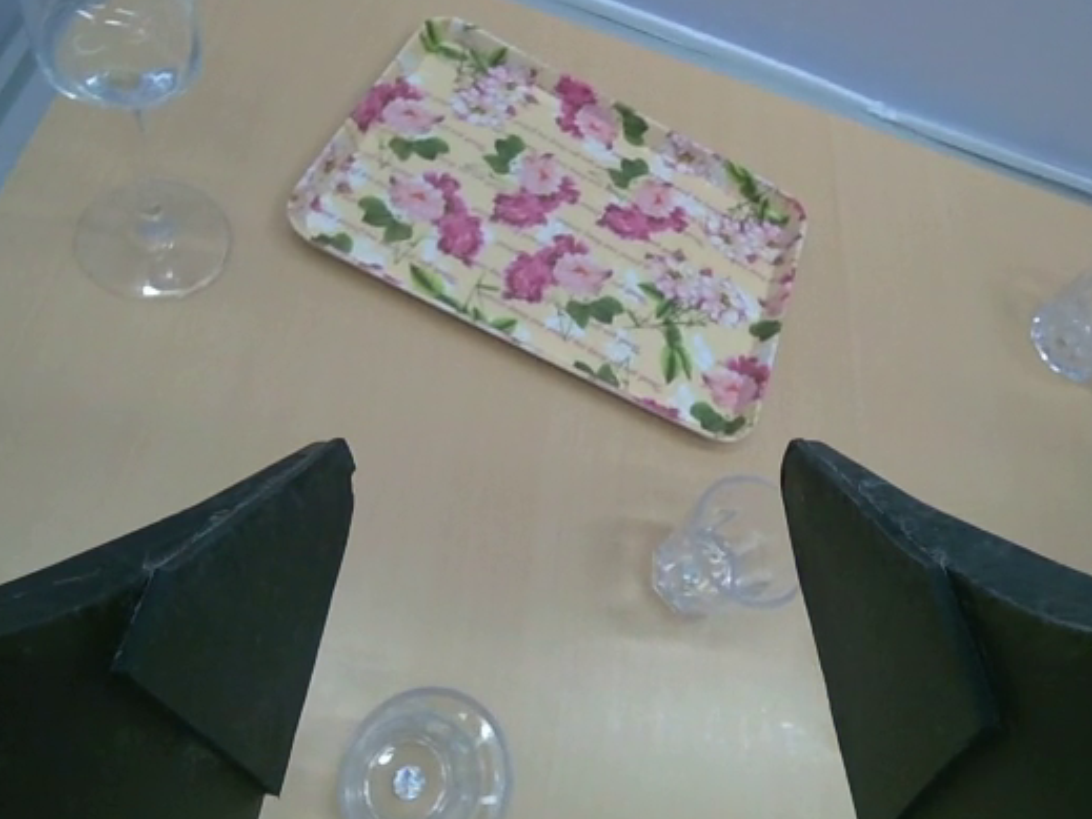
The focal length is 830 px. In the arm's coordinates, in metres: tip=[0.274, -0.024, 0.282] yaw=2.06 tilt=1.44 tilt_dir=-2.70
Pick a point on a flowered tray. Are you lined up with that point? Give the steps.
Flowered tray: pixel (516, 196)
Where the gripper would land if it went straight down: (392, 695)
Gap right in the picture ~ 0.040 m
Gap up in the picture ~ 0.294 m
Picture right, in the arm's axes = (cos(yaw), sin(yaw)) = (cos(2.06), sin(2.06)) = (-0.470, 0.883)
Picture up, in the arm's axes = (-sin(yaw), cos(yaw)) = (-0.883, -0.470)
Move = gap right * picture right + gap up * picture up = 0.040 * (-0.470, 0.883) + 0.294 * (-0.883, -0.470) = (-0.278, -0.103) m
Target = tip + move = (0.274, -0.024) + (-0.278, -0.103) = (-0.004, -0.127) m
Distance to move = sqrt((-0.278)**2 + (-0.103)**2) = 0.296 m
Lined up (within 0.02 m)? 0.296 >= 0.02, so no
